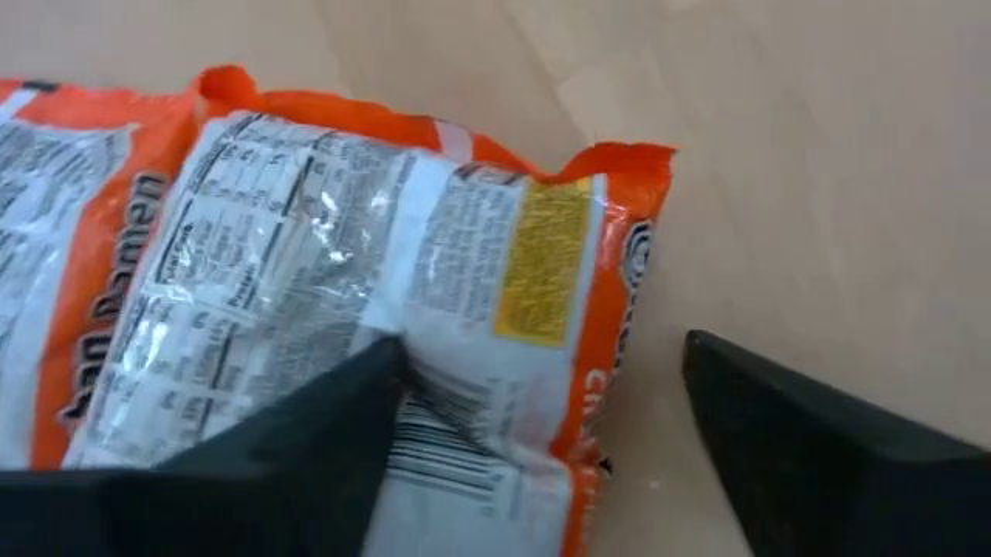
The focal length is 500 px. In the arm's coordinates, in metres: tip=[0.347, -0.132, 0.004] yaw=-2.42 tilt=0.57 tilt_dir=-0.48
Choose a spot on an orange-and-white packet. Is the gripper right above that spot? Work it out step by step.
Orange-and-white packet: at (387, 294)
Spot straight below the gripper: (542, 360)
Offset right in the picture ≈ -0.026 m
Offset up in the picture ≈ 0.012 m
Picture right, in the arm's axes = (cos(yaw), sin(yaw)) = (cos(-2.42), sin(-2.42)) = (-0.751, -0.661)
Picture up, in the arm's axes = (-sin(yaw), cos(yaw)) = (0.661, -0.751)
Move = offset right × picture right + offset up × picture up = -0.026 × (-0.751, -0.661) + 0.012 × (0.661, -0.751) = (0.027, 0.008) m
Target = tip + move = (0.347, -0.132) + (0.027, 0.008) = (0.374, -0.124) m
Length of the move = √(0.027² + 0.008²) = 0.028 m
Lined up (within 0.02 m)? 0.028 ≥ 0.02, so no
